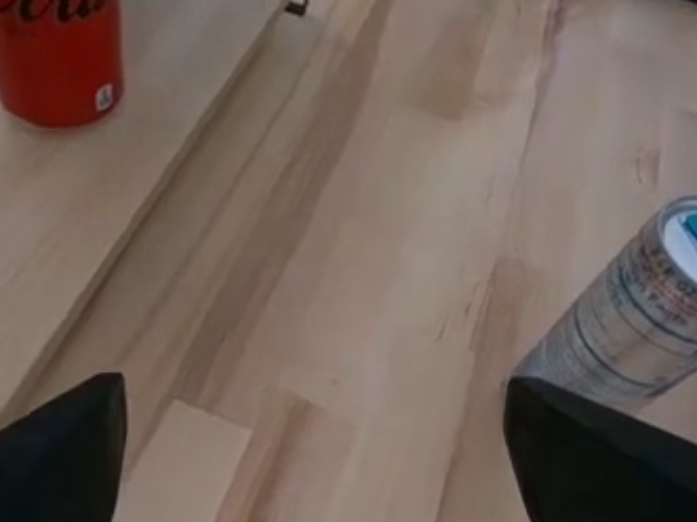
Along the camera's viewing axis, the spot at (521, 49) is 0.57 m out.
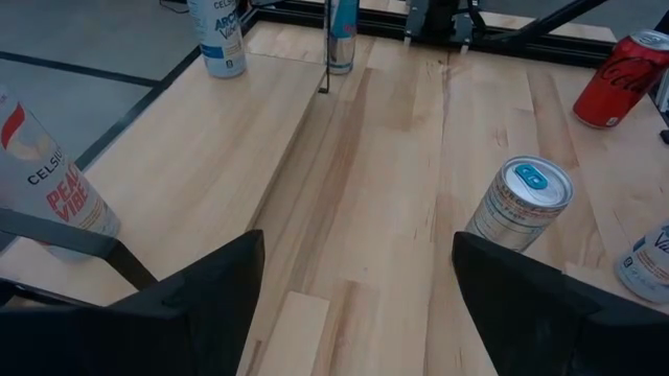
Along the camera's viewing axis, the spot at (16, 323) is 0.03 m out.
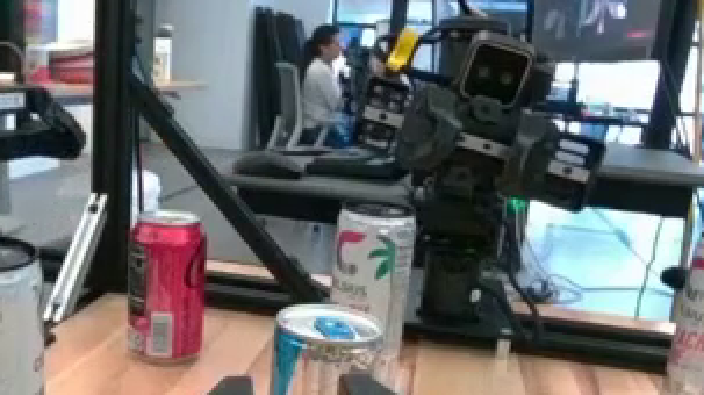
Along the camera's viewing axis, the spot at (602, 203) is 1.22 m out.
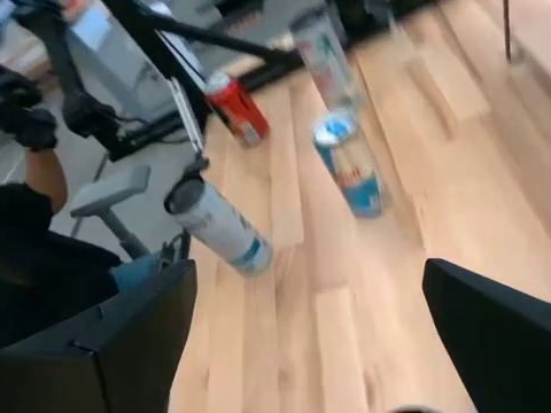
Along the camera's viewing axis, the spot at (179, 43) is 0.71 m out.
